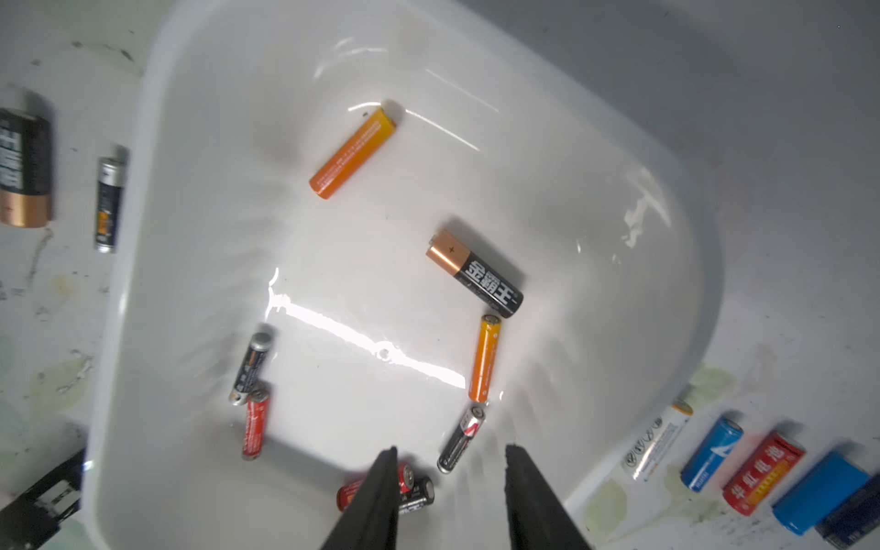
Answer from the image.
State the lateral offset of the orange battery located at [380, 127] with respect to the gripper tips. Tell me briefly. Probably 27 millimeters left.
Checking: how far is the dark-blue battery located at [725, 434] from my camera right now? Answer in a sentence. That's 167 millimeters.
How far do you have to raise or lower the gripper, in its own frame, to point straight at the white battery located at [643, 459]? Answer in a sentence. In the gripper's frame, the vertical correction needed to align with the white battery located at [643, 459] is 71 millimeters down.
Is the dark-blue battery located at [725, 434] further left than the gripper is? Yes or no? no
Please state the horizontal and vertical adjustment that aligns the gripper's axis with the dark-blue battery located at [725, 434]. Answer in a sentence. The gripper should go 153 millimeters right and 55 millimeters down.
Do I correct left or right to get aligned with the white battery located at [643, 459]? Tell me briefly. Right.
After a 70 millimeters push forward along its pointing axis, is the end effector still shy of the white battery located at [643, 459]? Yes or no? no
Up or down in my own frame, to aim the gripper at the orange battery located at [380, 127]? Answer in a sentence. For pointing at the orange battery located at [380, 127], the required vertical shift in the gripper's own frame is up.
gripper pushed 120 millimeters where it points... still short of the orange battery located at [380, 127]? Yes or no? no
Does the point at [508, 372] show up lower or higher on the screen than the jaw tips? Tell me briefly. In the photo, the point at [508, 372] appears higher than the jaw tips.
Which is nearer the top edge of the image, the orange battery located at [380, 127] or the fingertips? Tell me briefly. The orange battery located at [380, 127] is nearer the top of the image than the fingertips.
